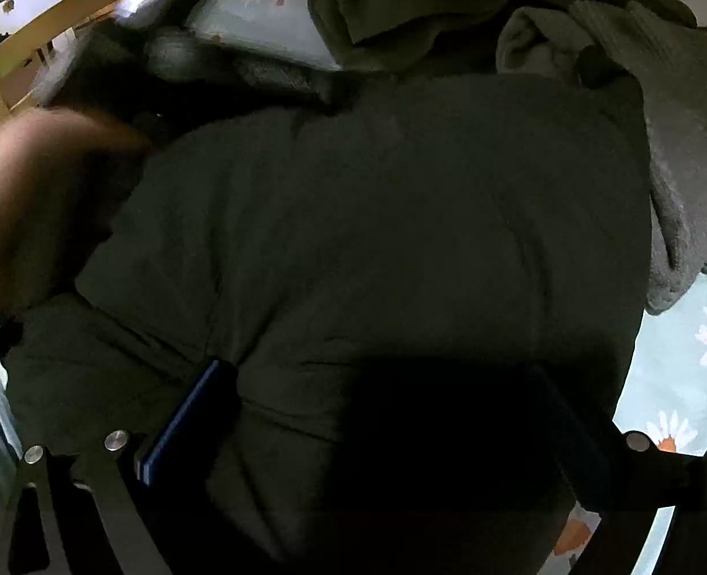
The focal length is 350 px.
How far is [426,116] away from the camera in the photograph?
11.9 cm

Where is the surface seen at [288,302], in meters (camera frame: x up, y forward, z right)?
(-0.005, 0.112, -0.021)

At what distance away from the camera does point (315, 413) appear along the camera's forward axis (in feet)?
0.328

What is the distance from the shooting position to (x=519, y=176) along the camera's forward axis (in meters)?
0.105

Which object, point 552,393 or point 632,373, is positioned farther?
point 632,373

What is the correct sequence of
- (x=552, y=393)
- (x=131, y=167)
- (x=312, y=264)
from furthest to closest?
1. (x=131, y=167)
2. (x=312, y=264)
3. (x=552, y=393)

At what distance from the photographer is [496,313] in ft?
0.321

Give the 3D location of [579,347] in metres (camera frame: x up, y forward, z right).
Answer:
(-0.020, 0.096, 0.072)

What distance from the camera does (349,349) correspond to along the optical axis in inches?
4.08

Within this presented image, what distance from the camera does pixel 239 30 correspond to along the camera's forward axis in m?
0.370

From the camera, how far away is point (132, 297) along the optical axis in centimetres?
12.8

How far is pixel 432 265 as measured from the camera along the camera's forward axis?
0.345ft

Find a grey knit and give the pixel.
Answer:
(688, 131)

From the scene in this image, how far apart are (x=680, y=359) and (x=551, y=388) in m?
0.167

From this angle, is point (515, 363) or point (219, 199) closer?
point (515, 363)

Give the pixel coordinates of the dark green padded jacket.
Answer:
(368, 222)

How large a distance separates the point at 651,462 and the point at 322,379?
0.093 m
